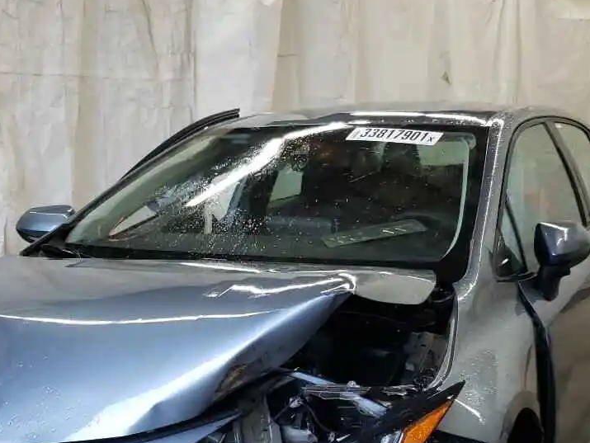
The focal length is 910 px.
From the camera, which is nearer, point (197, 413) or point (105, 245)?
point (197, 413)

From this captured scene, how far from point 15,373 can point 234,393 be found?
0.42 m

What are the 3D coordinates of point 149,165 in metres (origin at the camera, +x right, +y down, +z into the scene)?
(-0.48, -0.18, 3.00)

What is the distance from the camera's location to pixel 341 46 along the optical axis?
5.41 m

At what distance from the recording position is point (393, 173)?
2579 millimetres

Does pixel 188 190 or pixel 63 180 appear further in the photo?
pixel 63 180

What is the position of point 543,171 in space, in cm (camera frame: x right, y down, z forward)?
(77, -15, 285)

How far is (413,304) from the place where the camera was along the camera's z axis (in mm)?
2002

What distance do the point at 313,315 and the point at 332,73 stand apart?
3827 mm

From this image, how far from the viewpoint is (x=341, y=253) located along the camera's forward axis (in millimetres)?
2337

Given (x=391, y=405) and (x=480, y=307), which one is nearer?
(x=391, y=405)

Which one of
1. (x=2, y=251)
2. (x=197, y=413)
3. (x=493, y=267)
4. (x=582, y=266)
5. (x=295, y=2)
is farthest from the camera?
(x=295, y=2)

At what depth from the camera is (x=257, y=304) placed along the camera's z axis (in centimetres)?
176

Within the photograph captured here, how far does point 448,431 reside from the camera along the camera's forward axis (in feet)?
6.02

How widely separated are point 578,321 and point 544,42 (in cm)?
456

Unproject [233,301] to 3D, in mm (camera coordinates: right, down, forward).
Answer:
(-121, 159, 1795)

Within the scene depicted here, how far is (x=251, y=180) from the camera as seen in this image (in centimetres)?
270

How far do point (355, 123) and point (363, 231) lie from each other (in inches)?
19.8

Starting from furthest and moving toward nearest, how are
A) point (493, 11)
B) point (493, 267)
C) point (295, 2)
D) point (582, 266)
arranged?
point (493, 11), point (295, 2), point (582, 266), point (493, 267)

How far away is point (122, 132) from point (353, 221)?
8.48 ft

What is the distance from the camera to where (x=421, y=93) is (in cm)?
590

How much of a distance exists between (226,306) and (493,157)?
3.49ft

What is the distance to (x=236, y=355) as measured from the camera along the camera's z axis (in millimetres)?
1634
